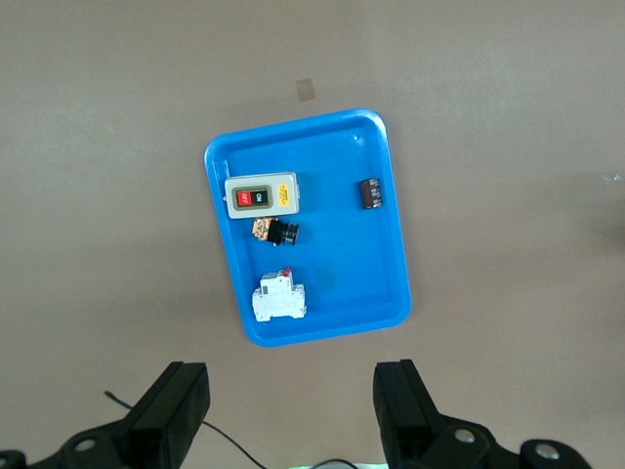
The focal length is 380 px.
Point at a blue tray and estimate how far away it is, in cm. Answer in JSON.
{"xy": [348, 261], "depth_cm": 59.6}
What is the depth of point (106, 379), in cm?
64.7
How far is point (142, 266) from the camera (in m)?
0.604
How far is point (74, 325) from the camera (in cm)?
62.7
